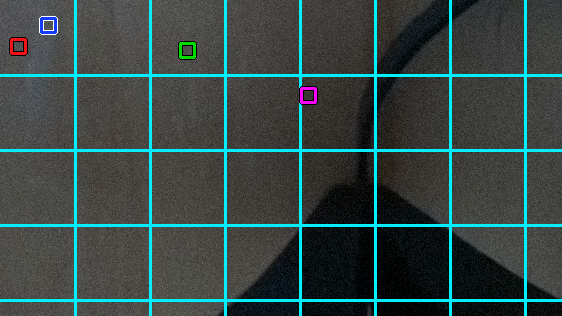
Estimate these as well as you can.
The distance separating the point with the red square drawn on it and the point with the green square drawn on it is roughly 3 centimeters.
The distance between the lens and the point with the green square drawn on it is 10 centimeters.
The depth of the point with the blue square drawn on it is 10 centimeters.
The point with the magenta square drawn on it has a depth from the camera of 10 centimeters.
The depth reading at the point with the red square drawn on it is 10 centimeters.
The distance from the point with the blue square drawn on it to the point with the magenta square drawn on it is 5 centimeters.
